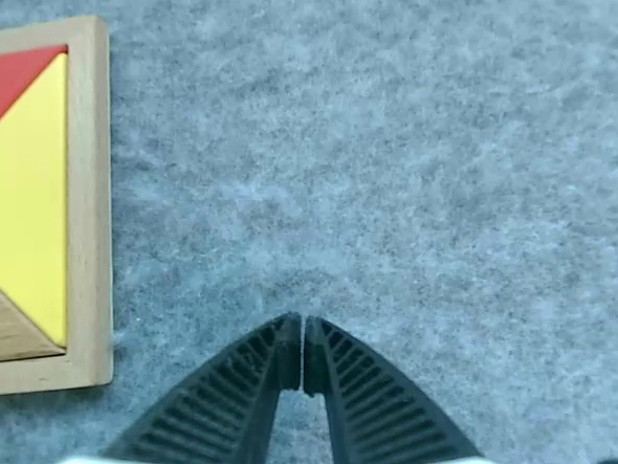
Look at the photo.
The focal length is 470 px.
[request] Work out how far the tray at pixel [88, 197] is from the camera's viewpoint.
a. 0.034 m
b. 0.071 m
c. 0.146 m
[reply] c.
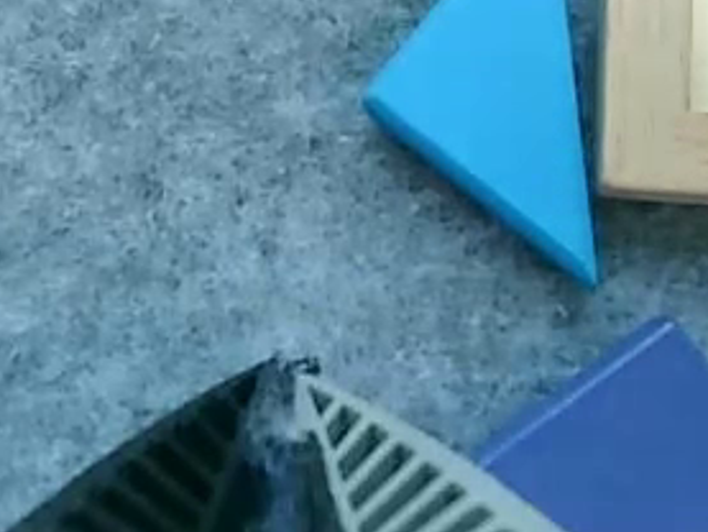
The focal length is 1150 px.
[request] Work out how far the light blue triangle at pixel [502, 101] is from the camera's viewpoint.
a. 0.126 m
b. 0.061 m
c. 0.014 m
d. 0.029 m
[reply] a.
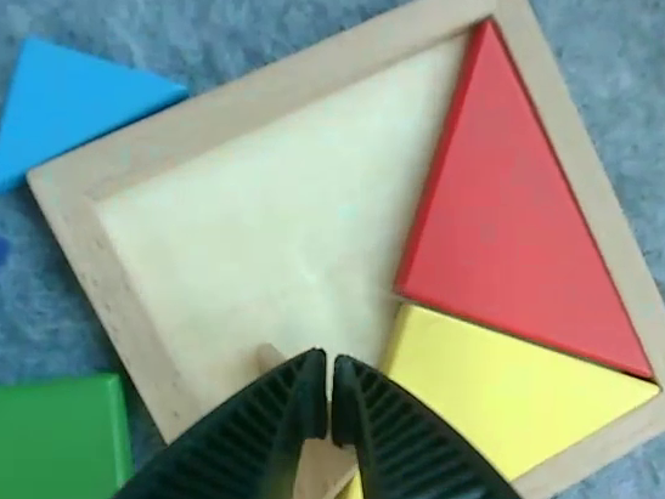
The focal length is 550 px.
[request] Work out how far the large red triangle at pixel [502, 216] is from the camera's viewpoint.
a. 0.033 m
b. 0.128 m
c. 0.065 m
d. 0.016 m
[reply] b.
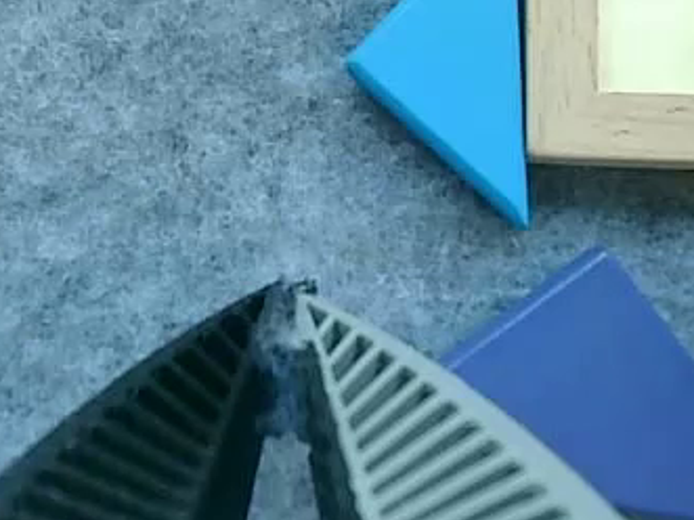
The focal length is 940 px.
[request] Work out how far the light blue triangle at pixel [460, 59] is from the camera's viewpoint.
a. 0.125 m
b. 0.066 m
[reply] a.
